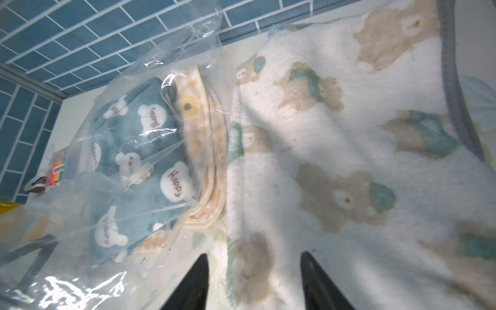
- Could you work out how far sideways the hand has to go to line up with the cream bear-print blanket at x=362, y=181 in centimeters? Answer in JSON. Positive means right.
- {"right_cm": 10.5}
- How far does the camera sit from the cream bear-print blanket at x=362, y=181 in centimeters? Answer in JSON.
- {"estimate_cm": 16.3}
